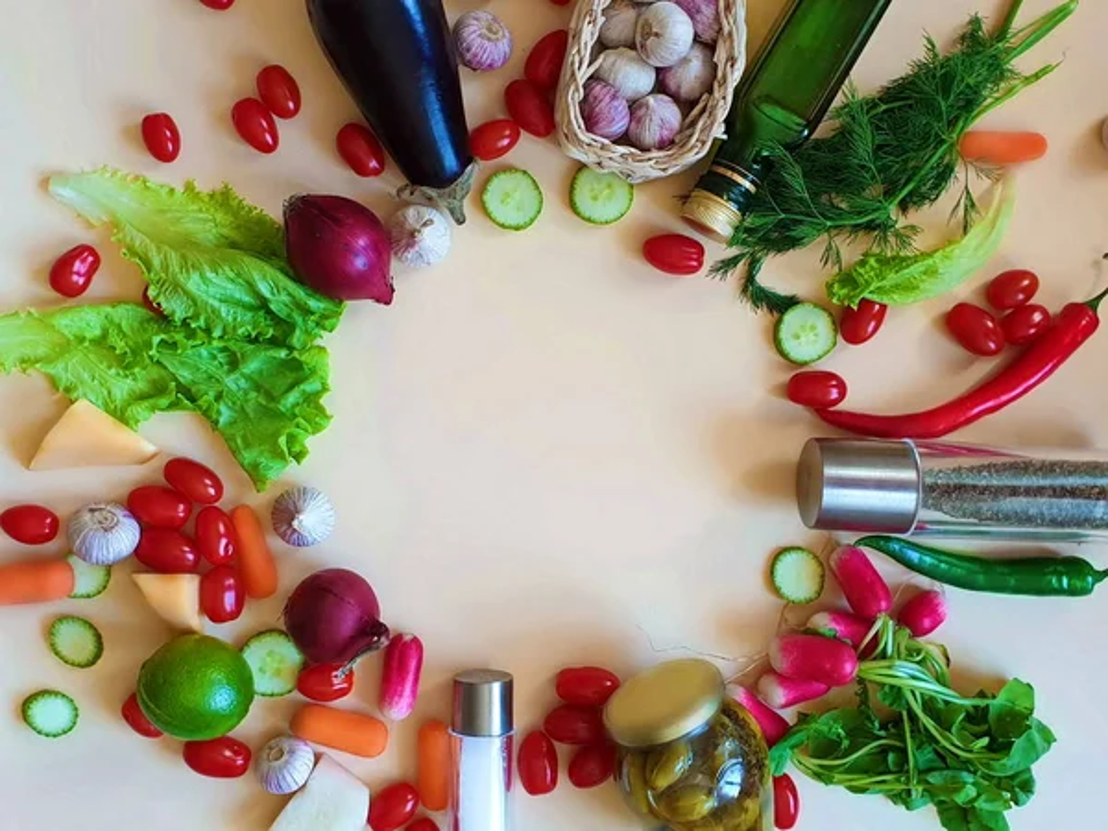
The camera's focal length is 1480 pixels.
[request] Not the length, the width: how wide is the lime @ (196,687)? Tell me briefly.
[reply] The lime @ (196,687) is roughly 4.8 cm across.
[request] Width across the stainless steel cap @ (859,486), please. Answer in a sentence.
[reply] To grasp the stainless steel cap @ (859,486), the gripper must open about 4.4 cm.
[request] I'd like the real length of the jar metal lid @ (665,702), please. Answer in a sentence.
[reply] Measured along its longest side, the jar metal lid @ (665,702) is about 6.0 cm.
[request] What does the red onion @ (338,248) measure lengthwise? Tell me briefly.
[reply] The length of the red onion @ (338,248) is about 6.6 cm.
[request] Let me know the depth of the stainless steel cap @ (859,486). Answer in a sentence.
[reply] The camera depth at the stainless steel cap @ (859,486) is 71.1 cm.
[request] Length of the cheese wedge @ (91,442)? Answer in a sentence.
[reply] The longest measurement of the cheese wedge @ (91,442) is around 5.6 cm.
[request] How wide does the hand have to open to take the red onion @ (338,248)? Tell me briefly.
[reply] For the red onion @ (338,248), the width is 4.6 cm.
